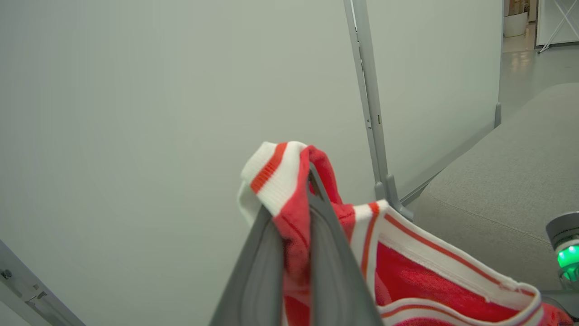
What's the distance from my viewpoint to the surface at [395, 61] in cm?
77.4 centimetres
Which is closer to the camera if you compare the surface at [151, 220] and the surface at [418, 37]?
The surface at [151, 220]
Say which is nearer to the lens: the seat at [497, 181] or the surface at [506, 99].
The seat at [497, 181]
